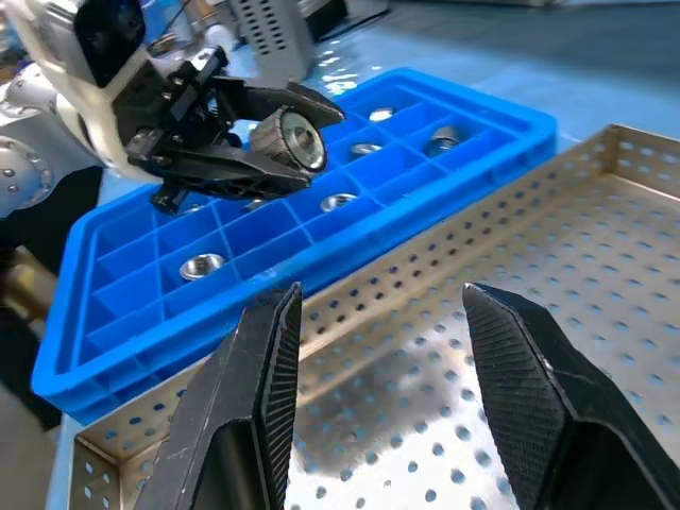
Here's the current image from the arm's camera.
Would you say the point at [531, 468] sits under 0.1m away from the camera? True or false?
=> true
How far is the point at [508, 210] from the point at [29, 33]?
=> approx. 0.270m
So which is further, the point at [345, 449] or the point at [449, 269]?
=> the point at [449, 269]
